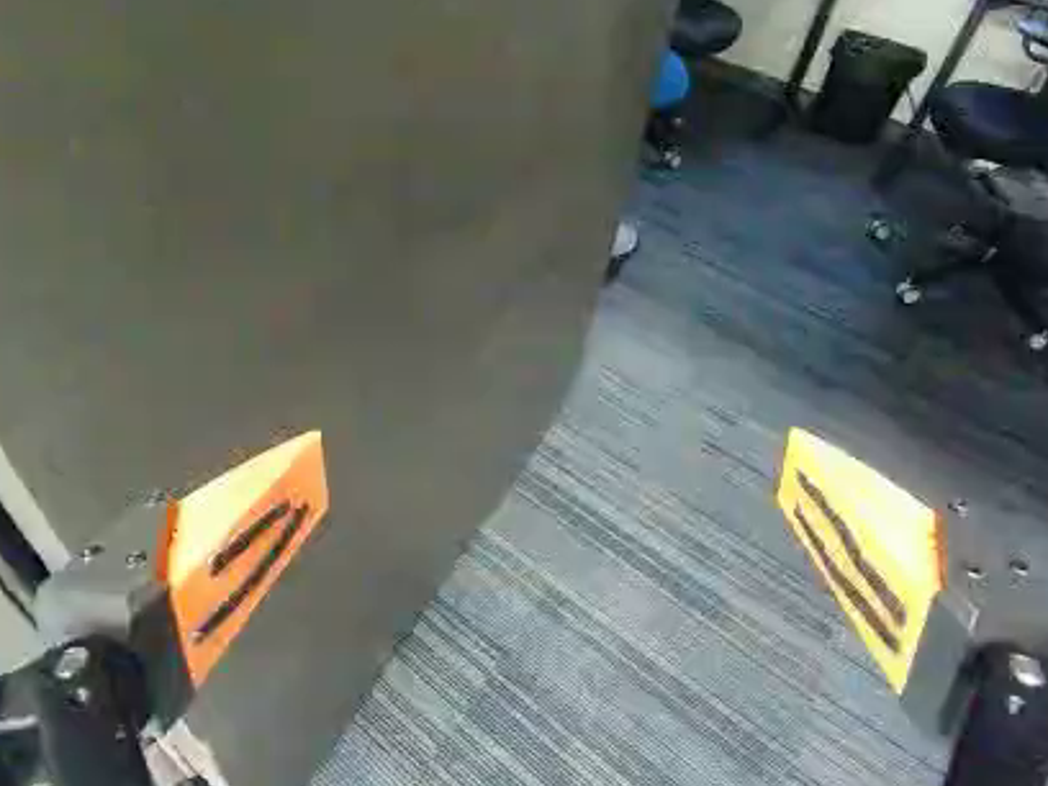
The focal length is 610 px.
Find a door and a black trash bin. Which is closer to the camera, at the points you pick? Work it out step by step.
Door: pixel (288, 55), depth ≈ 28.7 cm
Black trash bin: pixel (866, 83), depth ≈ 262.3 cm
Comparison: 28.7 < 262.3
Answer: door
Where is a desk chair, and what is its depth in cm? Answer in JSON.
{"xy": [1041, 127], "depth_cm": 160.0}
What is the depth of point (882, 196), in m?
2.369
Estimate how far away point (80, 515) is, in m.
0.292
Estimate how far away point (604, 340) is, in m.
1.523
